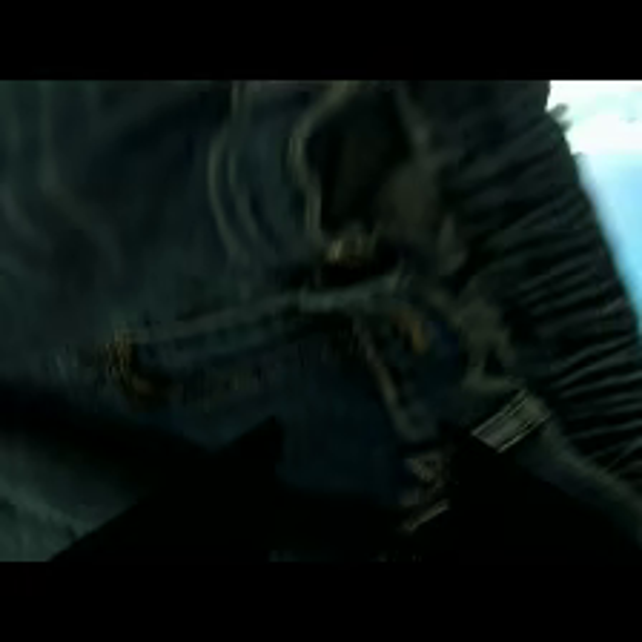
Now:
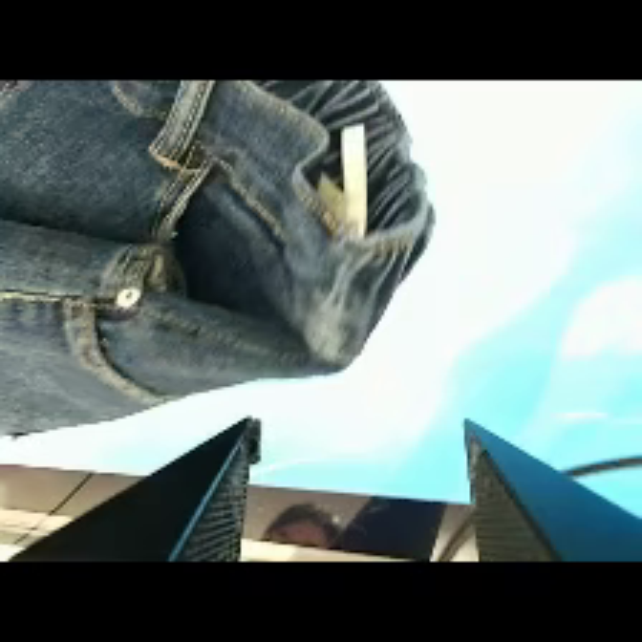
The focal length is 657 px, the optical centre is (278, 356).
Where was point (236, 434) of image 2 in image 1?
on the gripper
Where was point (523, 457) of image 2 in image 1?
on the gripper
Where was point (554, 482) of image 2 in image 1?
on the gripper
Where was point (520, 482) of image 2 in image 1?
on the gripper
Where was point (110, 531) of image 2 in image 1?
on the gripper
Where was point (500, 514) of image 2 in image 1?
on the gripper
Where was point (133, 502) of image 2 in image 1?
on the gripper
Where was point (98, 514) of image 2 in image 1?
on the gripper
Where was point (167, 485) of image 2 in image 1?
on the gripper
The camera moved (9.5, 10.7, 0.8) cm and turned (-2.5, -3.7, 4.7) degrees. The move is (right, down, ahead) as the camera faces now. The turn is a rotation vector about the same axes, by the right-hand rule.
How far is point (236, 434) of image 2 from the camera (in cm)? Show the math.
Match in image 1: it moves with the camera, so can't triangulate
Depth ~ 15.4 cm
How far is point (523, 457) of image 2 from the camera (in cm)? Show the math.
Match in image 1: it moves with the camera, so can't triangulate
Depth ~ 13.8 cm
